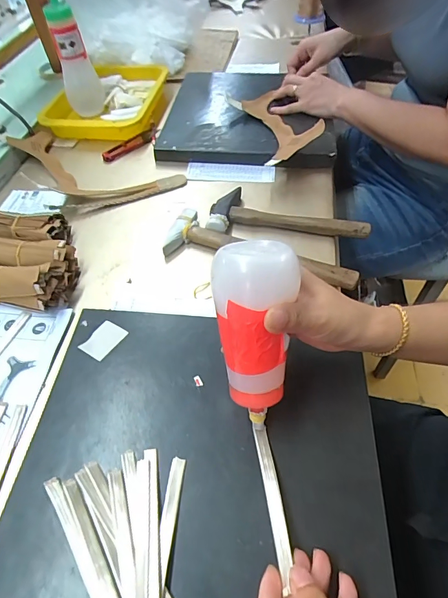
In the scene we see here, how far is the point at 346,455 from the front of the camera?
0.323 metres

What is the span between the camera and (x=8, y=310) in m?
0.450

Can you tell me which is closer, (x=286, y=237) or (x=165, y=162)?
(x=286, y=237)

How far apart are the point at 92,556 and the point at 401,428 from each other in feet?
1.221

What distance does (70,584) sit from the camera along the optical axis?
273mm

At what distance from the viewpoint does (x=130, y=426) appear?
13.49 inches

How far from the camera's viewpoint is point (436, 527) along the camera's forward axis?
347 mm

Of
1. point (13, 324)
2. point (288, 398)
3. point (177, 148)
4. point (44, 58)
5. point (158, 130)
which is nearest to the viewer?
point (288, 398)

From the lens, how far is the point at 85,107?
0.760m

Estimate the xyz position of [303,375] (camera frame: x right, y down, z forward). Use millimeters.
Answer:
(75, 72, 355)

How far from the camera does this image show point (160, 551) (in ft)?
0.912

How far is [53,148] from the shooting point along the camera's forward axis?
65.8 cm

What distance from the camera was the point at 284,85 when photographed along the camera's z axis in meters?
0.672

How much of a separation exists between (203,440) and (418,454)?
268mm

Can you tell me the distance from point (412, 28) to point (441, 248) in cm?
37.3

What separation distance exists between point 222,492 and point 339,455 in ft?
0.344

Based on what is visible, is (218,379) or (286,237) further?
(286,237)

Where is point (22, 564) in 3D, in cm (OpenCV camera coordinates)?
(-15.1, 19.9, 28.2)

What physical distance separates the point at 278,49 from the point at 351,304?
0.891 m

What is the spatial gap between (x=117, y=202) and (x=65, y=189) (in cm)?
9.6

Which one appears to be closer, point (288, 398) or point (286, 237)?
point (288, 398)

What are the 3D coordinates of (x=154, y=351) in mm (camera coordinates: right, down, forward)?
(-72, 54, 390)

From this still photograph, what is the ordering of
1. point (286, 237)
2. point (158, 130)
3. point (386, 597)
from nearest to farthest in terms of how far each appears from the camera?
1. point (386, 597)
2. point (286, 237)
3. point (158, 130)
